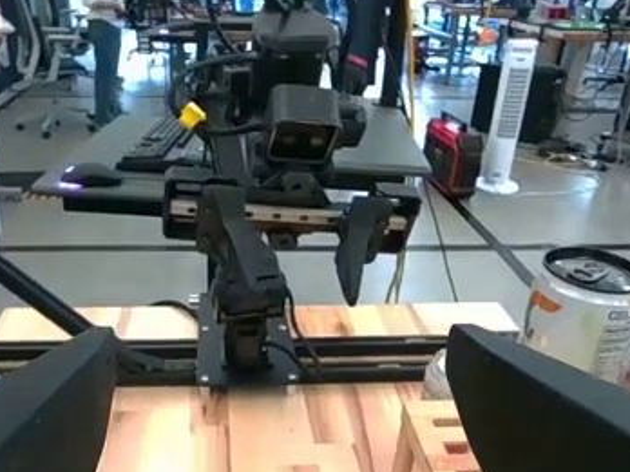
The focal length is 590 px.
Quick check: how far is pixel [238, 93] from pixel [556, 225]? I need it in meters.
3.430m
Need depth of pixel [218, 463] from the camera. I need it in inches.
24.0in
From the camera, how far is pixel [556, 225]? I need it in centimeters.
358.4cm
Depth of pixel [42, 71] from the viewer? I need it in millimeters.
5003mm
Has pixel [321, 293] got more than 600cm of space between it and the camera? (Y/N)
N
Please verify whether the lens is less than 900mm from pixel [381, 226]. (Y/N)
Y
